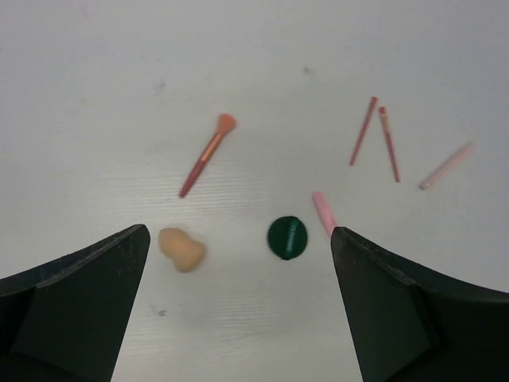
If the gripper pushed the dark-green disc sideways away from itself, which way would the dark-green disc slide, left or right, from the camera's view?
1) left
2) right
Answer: 2
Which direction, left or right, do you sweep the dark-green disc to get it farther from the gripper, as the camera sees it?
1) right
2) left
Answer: 1
